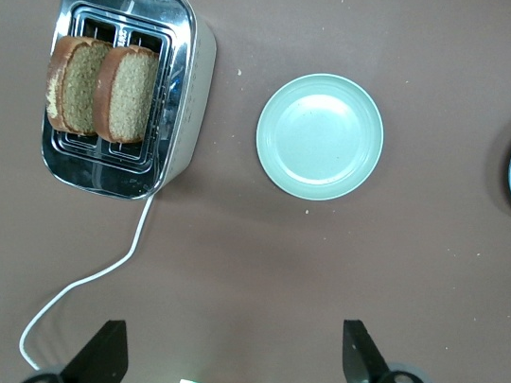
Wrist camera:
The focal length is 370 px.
Suppose the toaster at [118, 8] gets nudged to the right in the picture; would it end up more centred?
1. no 2. yes
2.
To blur out the toaster for privacy, which half of the image can stay sharp, right or left?
1. left 2. right
2.
